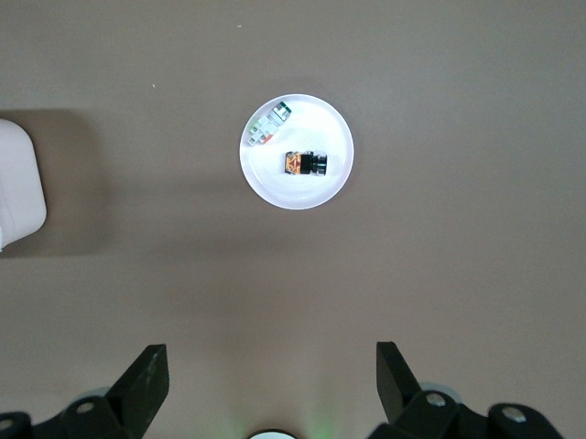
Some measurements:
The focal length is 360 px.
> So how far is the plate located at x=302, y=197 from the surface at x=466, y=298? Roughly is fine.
Around 35 centimeters.
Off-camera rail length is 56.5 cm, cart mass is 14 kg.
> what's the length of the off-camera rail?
56.5 cm
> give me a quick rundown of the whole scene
A round white plate sits on a plain grey-brown surface with two small cylinder-like items on it, one mostly white and green, the other orange and black. Part of a white rounded object shows at the left edge. Black gripper fingers come in at the bottom corners, with a bit of a white disc between them.
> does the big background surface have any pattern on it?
No, it's plain
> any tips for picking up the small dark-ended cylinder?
Grip it gently across its narrow sides and lift straight up so it doesn't roll.
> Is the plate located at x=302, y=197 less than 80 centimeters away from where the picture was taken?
Yes
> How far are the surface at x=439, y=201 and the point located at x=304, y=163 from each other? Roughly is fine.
24 centimeters or so.
